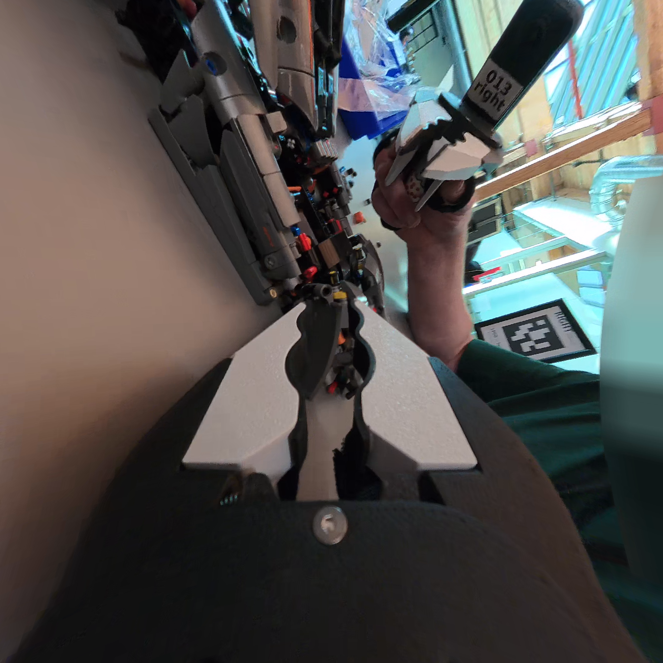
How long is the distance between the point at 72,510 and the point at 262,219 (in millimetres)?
126

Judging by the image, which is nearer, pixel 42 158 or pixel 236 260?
pixel 42 158

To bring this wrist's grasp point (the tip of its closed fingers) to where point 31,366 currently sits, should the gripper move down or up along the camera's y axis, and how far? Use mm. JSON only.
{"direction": "down", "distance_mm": 25}

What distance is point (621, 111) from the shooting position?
3262 mm

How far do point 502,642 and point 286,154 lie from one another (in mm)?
188

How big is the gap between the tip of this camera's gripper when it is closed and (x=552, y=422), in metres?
0.347

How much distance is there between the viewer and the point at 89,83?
0.111 meters

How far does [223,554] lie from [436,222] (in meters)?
0.331

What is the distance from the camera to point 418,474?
62 mm

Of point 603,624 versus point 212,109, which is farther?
point 212,109

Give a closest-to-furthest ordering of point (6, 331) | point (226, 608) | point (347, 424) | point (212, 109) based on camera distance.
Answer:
point (226, 608) → point (6, 331) → point (212, 109) → point (347, 424)

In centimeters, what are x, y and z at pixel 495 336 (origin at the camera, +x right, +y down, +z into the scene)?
(63.4, 1.8, 107.8)

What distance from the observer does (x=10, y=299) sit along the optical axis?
0.077m

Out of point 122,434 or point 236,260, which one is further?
point 236,260

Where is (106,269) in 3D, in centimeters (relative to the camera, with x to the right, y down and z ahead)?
(-8.0, -2.2, 9.9)

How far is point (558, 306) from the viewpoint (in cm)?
100.6

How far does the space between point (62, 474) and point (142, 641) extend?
63 mm

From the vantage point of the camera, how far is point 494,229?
1.648 meters

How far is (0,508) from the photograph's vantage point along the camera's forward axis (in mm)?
66

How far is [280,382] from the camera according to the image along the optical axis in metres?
0.084

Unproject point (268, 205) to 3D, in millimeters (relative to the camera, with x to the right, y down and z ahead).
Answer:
(-30, -60, 132)

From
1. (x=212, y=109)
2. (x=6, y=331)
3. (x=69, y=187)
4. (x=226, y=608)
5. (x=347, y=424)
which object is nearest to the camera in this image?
(x=226, y=608)

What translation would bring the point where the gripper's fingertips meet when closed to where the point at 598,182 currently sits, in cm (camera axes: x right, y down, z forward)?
(322.1, -178.3, 319.9)

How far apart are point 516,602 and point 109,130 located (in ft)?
0.604

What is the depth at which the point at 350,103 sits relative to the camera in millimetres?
398

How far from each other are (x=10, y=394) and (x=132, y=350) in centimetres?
3.1

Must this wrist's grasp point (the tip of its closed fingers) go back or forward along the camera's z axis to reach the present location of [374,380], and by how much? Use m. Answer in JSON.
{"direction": "back", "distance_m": 0.067}
